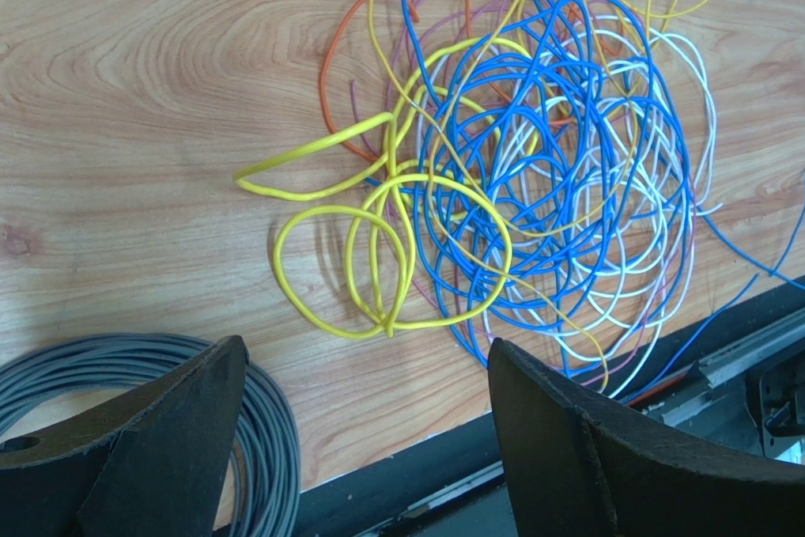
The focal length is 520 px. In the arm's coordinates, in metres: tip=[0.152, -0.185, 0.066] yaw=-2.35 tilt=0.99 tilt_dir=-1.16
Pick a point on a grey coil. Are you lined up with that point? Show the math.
Grey coil: pixel (110, 361)
Spot straight below the gripper: (292, 338)
Gap right in the image: about -0.064 m
Gap up in the image: about -0.005 m
Image right, in the arm's axes = (cos(yaw), sin(yaw)) = (cos(-2.35), sin(-2.35)) = (-0.703, -0.711)
Image up, in the arm's axes = (-sin(yaw), cos(yaw)) = (0.711, -0.703)
Move = gap right * image right + gap up * image up = -0.064 * (-0.703, -0.711) + (-0.005) * (0.711, -0.703) = (0.041, 0.049) m
Goal = tip + move = (0.152, -0.185) + (0.041, 0.049) = (0.193, -0.136) m
Distance to move = sqrt(0.041^2 + 0.049^2) = 0.064 m
Lined up (within 0.02 m)? 0.064 >= 0.02, so no
